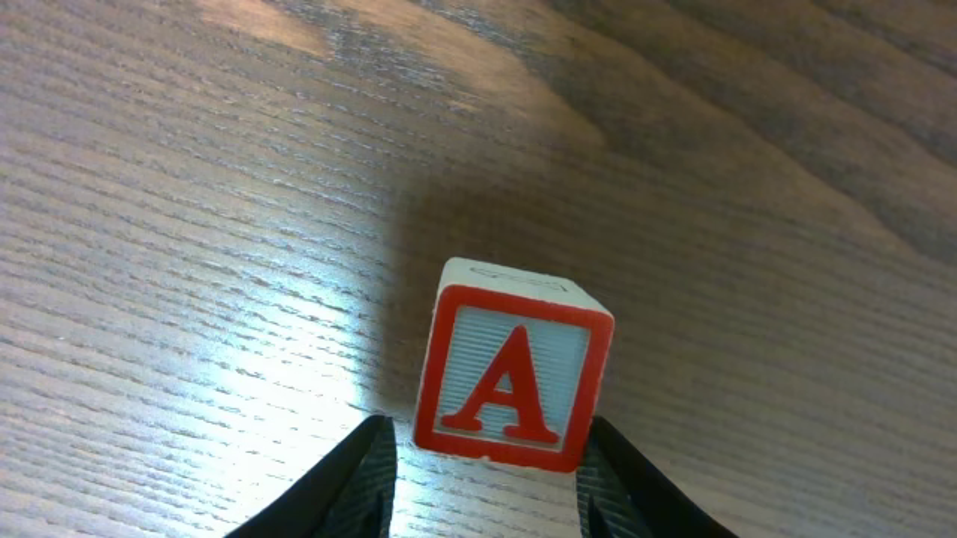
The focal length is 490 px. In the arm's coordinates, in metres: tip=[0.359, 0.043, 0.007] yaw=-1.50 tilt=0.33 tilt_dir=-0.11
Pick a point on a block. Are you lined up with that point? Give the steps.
Block: at (519, 338)
Spot straight below the gripper: (478, 441)
Offset right in the picture ≈ 0.006 m
Offset up in the picture ≈ 0.025 m
Picture right, in the arm's axes = (cos(yaw), sin(yaw)) = (cos(-1.50), sin(-1.50)) = (0.071, -0.997)
Picture up, in the arm's axes = (-sin(yaw), cos(yaw)) = (0.997, 0.071)
Move = offset right * picture right + offset up * picture up = 0.006 * (0.071, -0.997) + 0.025 * (0.997, 0.071) = (0.025, -0.004) m
Target = tip + move = (0.359, 0.043) + (0.025, -0.004) = (0.384, 0.039) m
Length of the move = sqrt(0.025^2 + (-0.004)^2) = 0.025 m
Lined up (within 0.02 m)? 0.025 >= 0.02, so no
